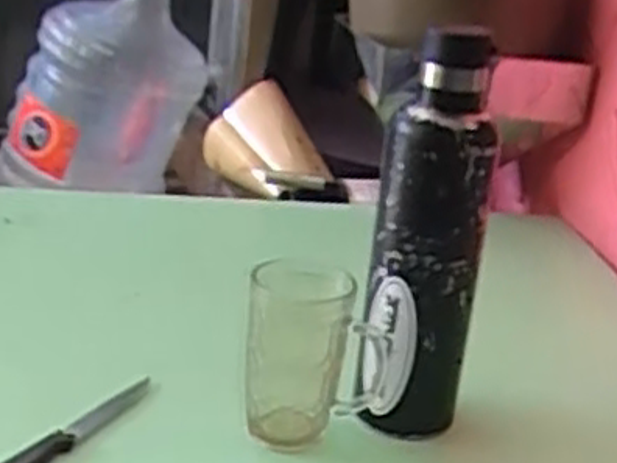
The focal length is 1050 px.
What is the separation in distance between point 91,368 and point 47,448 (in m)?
0.559

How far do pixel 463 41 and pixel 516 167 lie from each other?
60.7 centimetres

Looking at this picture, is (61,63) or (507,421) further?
(61,63)

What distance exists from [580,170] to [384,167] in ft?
1.942

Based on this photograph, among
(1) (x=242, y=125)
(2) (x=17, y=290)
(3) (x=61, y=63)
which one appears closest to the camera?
(2) (x=17, y=290)

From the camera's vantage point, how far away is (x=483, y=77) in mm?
710

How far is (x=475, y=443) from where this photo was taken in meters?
0.808

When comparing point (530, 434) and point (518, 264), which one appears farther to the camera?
point (518, 264)

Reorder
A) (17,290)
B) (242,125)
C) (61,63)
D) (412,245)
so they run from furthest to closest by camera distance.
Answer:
(61,63), (242,125), (17,290), (412,245)

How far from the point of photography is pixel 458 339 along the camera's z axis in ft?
2.518

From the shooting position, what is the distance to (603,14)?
116.0 cm

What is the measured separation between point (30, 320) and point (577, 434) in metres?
0.683

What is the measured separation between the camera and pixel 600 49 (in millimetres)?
1197

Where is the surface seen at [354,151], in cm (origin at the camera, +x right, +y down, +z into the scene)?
(7.0, -12.0, 158.1)

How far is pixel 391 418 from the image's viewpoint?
2.611 feet

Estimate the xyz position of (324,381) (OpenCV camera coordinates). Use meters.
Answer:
(0.012, 0.109, 0.759)

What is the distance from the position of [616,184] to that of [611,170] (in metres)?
0.018

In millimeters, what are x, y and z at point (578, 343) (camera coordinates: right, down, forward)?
(333, 138, 1284)

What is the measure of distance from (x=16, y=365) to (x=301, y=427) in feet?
2.012

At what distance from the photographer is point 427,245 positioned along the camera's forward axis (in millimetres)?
734

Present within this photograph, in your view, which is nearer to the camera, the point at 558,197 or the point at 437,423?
the point at 437,423

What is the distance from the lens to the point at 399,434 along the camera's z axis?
2.651 feet

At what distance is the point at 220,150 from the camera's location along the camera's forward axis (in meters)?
1.403
